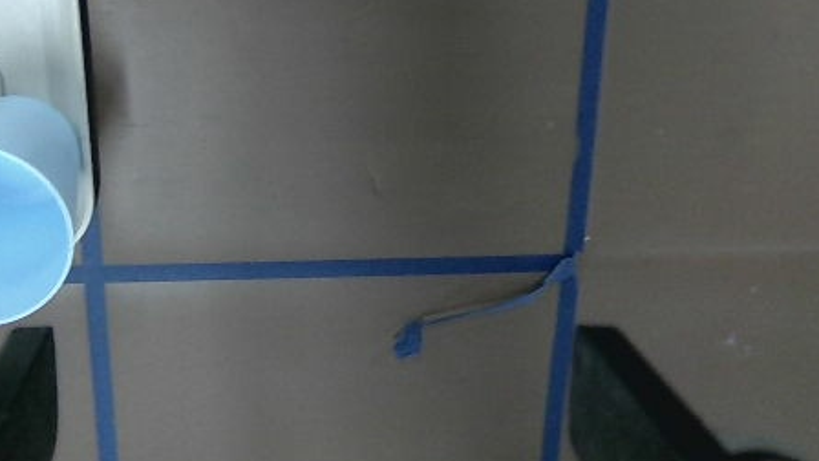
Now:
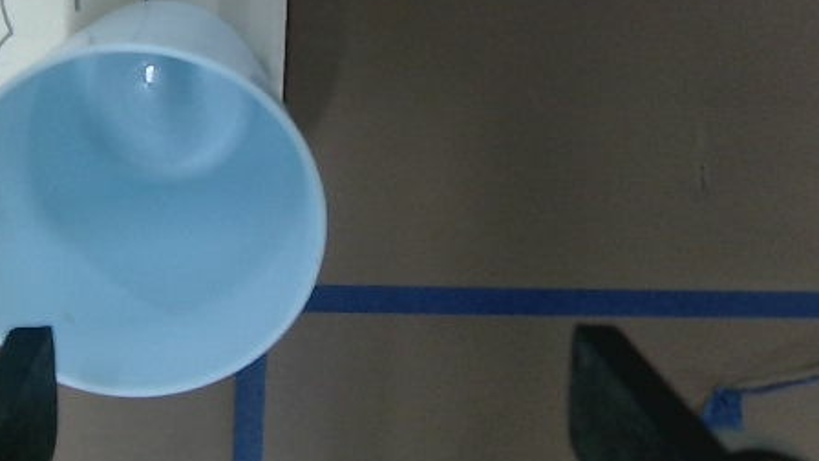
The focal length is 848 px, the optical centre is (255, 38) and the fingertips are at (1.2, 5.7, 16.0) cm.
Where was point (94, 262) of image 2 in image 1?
out of view
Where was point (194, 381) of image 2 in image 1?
[14, 319]
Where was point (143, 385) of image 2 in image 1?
out of view
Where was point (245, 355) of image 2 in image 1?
[40, 304]
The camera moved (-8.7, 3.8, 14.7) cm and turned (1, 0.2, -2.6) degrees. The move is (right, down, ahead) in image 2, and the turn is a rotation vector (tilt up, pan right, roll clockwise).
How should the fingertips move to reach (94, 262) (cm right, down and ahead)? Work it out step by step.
Same point in image 1: out of view, so can't triangulate
Estimated depth ≈ 20.6 cm
Right of the camera = (x - centre x) × depth / focal length = (94 - 255) × 20.6 / 848 = -3.9 cm
Down from the camera = (y - centre y) × depth / focal length = (262 - 38) × 20.6 / 848 = 5.4 cm
Offset = (right, down, depth) - fingertips = (-3.9, 5.4, 20.6) - (1.2, 5.7, 16.0) = (-5.1, -0.3, 4.6) cm
If I closed now, would that point be between the fingertips? no
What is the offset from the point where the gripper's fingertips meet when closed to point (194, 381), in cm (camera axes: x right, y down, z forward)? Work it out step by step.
Same point in image 1: (14, 319)
Lens distortion: small
Corrected for the turn = (14, 319) rotated by (-1, -0.2, 2.6) degrees = (-4, 324)
Shift in x = -4 - 194 = -198 px
Pixels from centre = -4 - 255 = -259 px
Depth = (focal length × move right - pixels from centre × move ahead) / shift = (848 × (-8.7) - (-259) × 14.7) / (-198) = (-7377.6 - (-3807.3)) / (-198) = -3570.3 / (-198) = 18.0 cm
Right of the camera = (x - centre x) × depth / focal length = (194 - 255) × 18.0 / 848 = -1.3 cm
Down from the camera = (y - centre y) × depth / focal length = (381 - 38) × 18.0 / 848 = 7.3 cm
Offset = (right, down, depth) - fingertips = (-1.3, 7.3, 18.0) - (1.2, 5.7, 16.0) = (-2.5, 1.6, 2.0) cm
If I closed now, would that point be between the fingertips? no
